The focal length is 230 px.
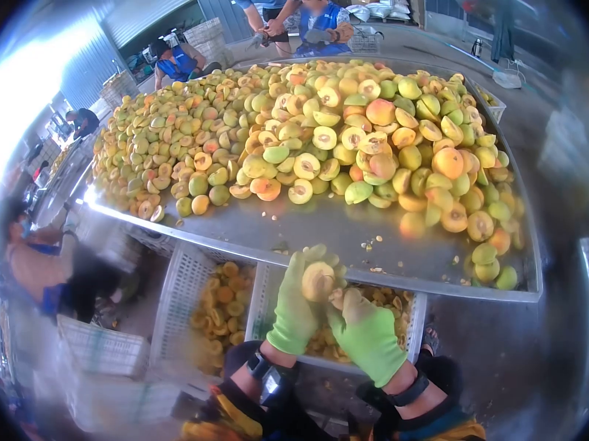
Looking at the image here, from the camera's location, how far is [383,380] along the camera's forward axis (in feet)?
0.720

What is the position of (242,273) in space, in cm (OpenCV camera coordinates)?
(-19.9, 20.1, 83.2)

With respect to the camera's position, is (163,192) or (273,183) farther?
(163,192)

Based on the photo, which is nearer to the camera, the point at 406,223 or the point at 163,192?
the point at 406,223

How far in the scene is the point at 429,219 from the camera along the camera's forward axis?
0.417m

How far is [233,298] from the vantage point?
0.776 metres

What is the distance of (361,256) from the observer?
45.4 centimetres

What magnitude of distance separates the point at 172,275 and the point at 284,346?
579 mm

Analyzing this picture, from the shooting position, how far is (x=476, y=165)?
41.0 cm

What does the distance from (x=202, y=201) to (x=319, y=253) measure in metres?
0.422

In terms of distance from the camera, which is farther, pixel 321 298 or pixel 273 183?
pixel 273 183

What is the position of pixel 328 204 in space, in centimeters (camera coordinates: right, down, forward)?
(8.4, -4.0, 55.7)

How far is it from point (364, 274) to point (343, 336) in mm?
155

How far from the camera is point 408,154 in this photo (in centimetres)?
44.3

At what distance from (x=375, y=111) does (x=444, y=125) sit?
172 mm

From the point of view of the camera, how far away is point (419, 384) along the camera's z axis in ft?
0.671

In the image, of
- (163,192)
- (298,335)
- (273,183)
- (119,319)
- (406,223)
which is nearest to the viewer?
(298,335)

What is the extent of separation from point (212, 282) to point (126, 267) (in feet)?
1.927

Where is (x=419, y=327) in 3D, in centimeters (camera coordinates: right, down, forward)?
(30.5, 26.0, 44.6)

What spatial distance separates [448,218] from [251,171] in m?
0.467

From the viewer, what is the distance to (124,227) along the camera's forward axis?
873mm

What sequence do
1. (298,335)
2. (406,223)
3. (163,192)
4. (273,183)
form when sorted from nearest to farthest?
(298,335) < (406,223) < (273,183) < (163,192)

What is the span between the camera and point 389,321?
265 millimetres
